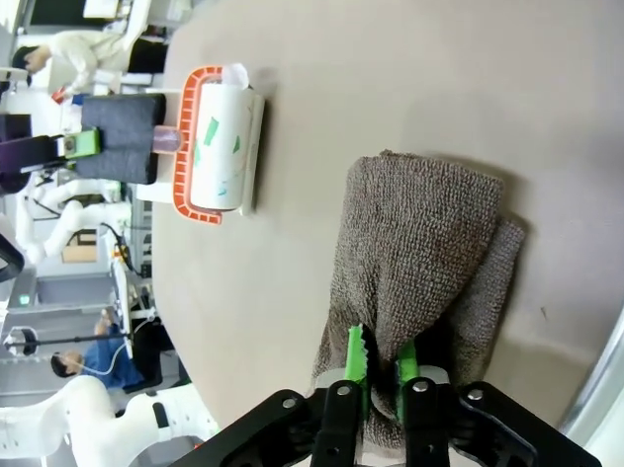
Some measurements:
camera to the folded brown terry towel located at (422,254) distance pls 12 centimeters
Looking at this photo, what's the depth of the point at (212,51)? 40 centimeters
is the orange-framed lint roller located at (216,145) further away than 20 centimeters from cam yes
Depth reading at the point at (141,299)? 200 centimeters
